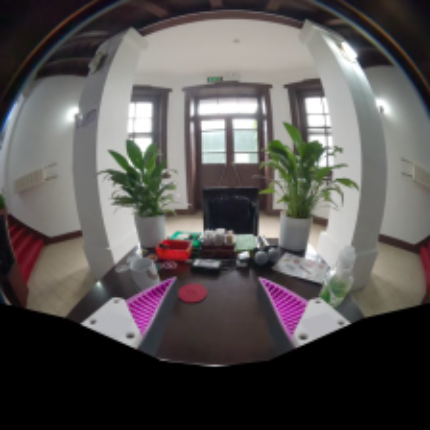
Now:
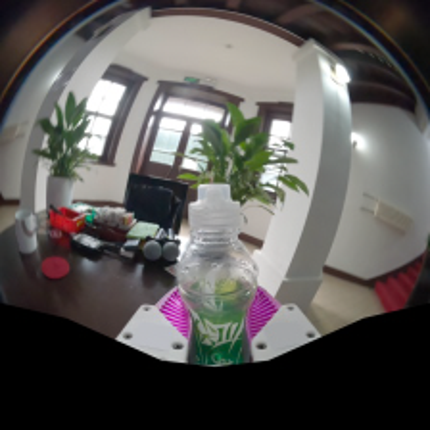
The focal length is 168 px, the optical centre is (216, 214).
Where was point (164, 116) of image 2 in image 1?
[201, 119]
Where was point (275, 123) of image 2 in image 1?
[308, 102]
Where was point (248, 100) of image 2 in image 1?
[276, 85]
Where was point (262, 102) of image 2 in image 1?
[289, 84]
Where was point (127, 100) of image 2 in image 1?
[160, 115]
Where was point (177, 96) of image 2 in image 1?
[207, 97]
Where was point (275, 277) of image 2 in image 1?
[341, 255]
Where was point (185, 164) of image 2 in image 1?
[237, 159]
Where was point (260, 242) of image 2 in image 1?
[324, 222]
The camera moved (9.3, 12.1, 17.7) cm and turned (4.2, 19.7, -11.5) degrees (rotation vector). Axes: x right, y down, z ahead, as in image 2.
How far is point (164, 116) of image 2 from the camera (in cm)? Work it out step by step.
In image 1: (201, 119)
Lens distortion: too large to triangulate
Estimated depth ≈ 309.3 cm
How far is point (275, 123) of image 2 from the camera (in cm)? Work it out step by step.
In image 1: (308, 102)
Lens distortion: too large to triangulate
Estimated depth ≈ 306.2 cm
